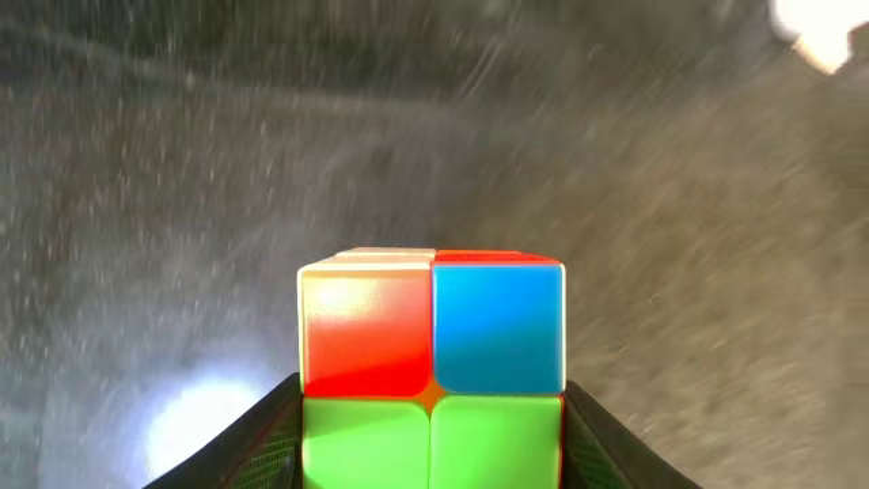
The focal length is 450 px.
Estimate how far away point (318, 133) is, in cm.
19.2
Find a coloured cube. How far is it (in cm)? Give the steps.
Location: (496, 290)
Edges: (433, 322), (564, 322)
Size in pixels = 564 - 433 = 131 px
Real size ~ 2.5 cm
Depth = focal length * real size / size in pixels = 450 * 2.5 / 131 = 8.6 cm
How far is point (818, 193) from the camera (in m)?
0.20
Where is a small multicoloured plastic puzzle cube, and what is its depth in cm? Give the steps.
Location: (432, 325)
Edges: (302, 368), (564, 368)
Size in pixels = 564 - 302 = 262 px
Real size ~ 5.0 cm
Depth = focal length * real size / size in pixels = 450 * 5.0 / 262 = 8.6 cm
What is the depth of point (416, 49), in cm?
19.6
